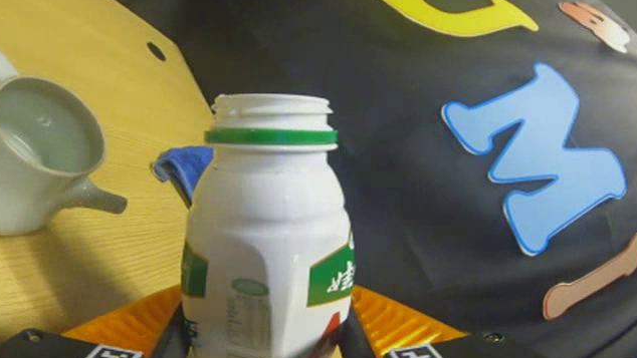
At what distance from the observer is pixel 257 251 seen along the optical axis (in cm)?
8.1

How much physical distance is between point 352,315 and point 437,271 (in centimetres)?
40.8

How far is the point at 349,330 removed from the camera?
10.5 centimetres

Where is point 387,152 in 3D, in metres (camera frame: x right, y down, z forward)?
(0.111, -0.046, 0.473)

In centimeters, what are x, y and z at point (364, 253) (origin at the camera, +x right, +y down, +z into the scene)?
(7.7, 13.1, 46.7)

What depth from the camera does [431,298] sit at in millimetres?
457

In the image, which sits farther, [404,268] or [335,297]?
[404,268]

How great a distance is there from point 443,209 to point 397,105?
204 mm

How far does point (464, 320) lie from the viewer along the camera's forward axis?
455mm

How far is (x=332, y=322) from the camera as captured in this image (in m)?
0.099

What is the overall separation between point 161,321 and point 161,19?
58.7cm

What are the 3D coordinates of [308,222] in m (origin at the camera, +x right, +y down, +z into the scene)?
(-0.003, 0.014, 0.087)

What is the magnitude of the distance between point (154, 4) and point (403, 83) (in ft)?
1.620

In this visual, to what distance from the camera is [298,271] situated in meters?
0.085

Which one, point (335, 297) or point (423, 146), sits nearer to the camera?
point (335, 297)

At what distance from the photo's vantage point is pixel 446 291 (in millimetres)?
455

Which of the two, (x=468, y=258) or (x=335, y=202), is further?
(x=468, y=258)

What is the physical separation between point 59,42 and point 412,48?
1.721 feet

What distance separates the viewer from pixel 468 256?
1.483 ft

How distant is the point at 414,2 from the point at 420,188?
37.3cm

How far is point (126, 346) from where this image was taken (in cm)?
6.8
